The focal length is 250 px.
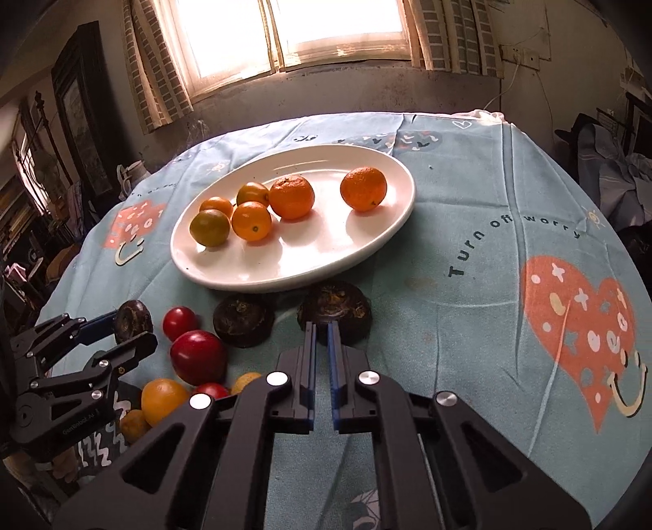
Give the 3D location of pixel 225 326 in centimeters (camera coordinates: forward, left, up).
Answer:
(15.8, 6.6, -4.1)

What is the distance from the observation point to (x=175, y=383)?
131mm

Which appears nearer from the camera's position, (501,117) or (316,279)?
(316,279)

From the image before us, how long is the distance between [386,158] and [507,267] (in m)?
0.177

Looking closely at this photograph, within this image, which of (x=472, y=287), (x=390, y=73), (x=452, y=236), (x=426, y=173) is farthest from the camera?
(x=390, y=73)

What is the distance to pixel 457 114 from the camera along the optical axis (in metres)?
0.454

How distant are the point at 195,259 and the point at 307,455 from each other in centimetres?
19.3

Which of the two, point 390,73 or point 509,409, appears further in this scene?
point 390,73

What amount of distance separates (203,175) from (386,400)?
0.442 meters

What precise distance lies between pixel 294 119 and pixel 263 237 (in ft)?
1.575

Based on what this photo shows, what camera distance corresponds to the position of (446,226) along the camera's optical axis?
20.0 centimetres

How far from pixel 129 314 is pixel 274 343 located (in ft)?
0.373

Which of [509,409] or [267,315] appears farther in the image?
[267,315]

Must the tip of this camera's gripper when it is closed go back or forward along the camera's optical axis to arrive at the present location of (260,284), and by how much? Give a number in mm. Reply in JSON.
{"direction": "forward", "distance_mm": 24}

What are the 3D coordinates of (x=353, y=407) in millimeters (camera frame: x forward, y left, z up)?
(66, -9, -42)

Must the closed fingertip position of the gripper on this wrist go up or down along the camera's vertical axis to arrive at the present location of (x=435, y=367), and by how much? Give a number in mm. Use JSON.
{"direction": "down", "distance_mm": 22}

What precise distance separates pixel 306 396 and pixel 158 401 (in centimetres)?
11.3

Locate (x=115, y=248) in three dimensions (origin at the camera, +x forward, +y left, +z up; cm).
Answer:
(29.8, 33.0, 2.9)

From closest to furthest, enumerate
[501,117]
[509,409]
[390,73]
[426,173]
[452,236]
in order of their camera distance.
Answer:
1. [509,409]
2. [452,236]
3. [426,173]
4. [501,117]
5. [390,73]

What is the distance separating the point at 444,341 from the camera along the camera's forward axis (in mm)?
137

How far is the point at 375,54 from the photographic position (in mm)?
680

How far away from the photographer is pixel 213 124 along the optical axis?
1.008 meters

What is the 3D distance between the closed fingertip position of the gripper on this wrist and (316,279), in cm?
4.7

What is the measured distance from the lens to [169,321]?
16.8 centimetres

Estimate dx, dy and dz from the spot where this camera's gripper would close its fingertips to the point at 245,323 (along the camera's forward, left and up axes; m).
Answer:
(0.031, 0.053, -0.001)

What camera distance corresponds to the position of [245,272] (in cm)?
20.8

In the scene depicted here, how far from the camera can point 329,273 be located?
16.4 centimetres
